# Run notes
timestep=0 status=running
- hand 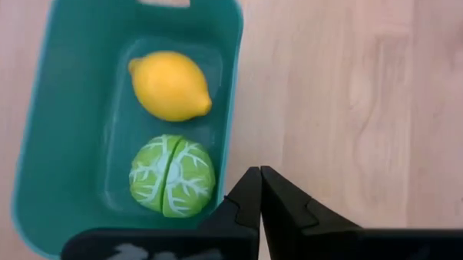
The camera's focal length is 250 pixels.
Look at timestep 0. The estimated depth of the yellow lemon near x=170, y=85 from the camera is 151 mm.
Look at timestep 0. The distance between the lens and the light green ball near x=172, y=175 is 141 mm.
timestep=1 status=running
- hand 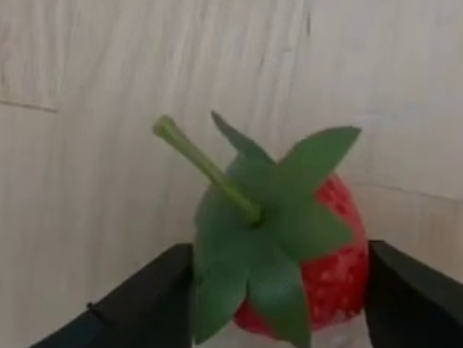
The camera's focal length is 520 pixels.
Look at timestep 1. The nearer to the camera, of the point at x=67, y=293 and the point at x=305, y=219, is the point at x=305, y=219.
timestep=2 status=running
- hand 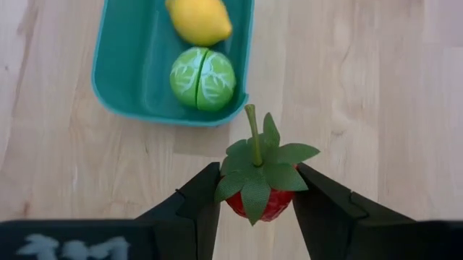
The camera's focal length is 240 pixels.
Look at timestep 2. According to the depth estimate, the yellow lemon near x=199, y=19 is 183 mm from the camera.
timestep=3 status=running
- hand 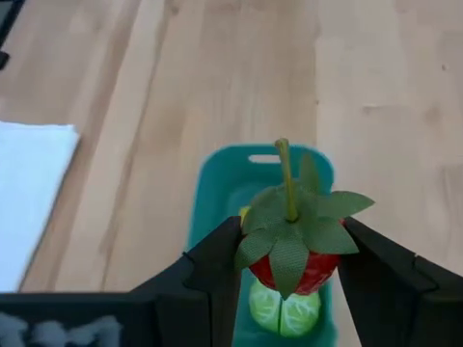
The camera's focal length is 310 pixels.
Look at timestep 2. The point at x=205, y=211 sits 69 mm from the camera.
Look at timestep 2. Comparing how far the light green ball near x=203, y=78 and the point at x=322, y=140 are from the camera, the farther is the point at x=322, y=140.
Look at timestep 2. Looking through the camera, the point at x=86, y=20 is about 217 mm away.
